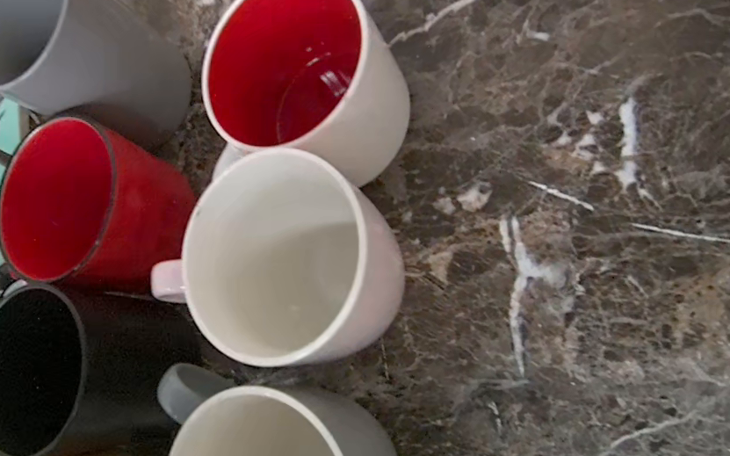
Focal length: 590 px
<question>Does point (682, 54) fall at a range of less than 19 cm from the camera? Answer yes or no.</question>
<answer>No</answer>
<question>Judging from the image, how far is point (9, 279) from point (256, 452), in cm? Answer in a sentence.</question>
<answer>From point (9, 279) to point (256, 452) it is 17.4 cm.</answer>
<question>What's the depth to point (81, 149), in cm? Answer in a sentence.</question>
<answer>Relative to the camera, point (81, 149) sits at a depth of 32.7 cm.</answer>
<question>Would you say point (256, 452) or point (434, 396) is farther from the camera? Answer in a sentence.</question>
<answer>Comparing point (256, 452) with point (434, 396), the object at greater depth is point (434, 396).</answer>
<question>please estimate depth for point (579, 429)
(in cm) Answer in a sentence.</question>
<answer>The z-distance from the camera to point (579, 429) is 27.8 cm.</answer>
<question>Distance between point (579, 429) and point (682, 54) please
(in cm) Answer in a sentence.</question>
<answer>The direct distance between point (579, 429) and point (682, 54) works out to 16.4 cm.</answer>
<question>Could you estimate how far point (463, 217) is from the camera, in cm? Answer in a sentence.</question>
<answer>Along the camera's viewing axis, point (463, 217) is 31.1 cm out.</answer>
